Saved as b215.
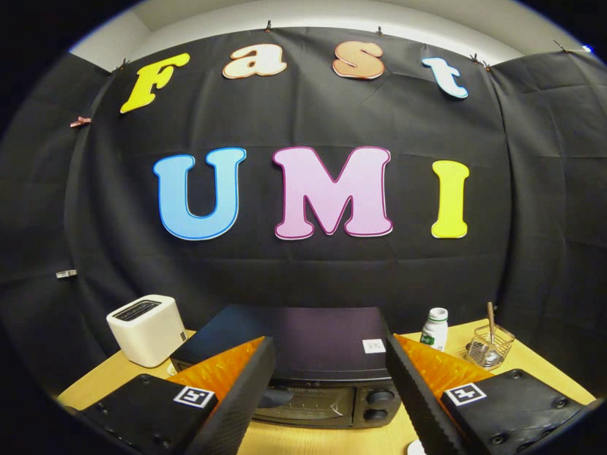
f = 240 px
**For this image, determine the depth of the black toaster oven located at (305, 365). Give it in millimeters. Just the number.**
258

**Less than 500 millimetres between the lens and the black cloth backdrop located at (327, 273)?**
No.

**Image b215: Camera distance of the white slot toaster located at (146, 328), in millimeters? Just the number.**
436

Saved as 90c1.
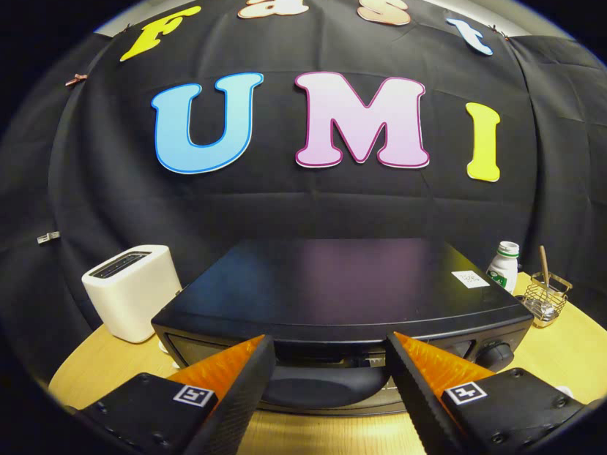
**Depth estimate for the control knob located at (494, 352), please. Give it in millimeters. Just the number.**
116

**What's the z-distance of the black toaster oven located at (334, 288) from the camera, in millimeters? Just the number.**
202

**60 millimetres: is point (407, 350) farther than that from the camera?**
Yes.

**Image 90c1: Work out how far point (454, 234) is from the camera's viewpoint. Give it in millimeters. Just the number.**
628

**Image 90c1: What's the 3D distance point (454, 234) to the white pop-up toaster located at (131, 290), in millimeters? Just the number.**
832

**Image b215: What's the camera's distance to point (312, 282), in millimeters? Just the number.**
717

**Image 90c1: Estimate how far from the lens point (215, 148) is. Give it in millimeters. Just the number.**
558

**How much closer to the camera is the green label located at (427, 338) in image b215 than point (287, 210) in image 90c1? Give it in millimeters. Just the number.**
223

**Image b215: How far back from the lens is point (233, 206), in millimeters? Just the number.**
708

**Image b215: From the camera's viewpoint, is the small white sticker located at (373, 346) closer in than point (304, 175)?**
Yes.

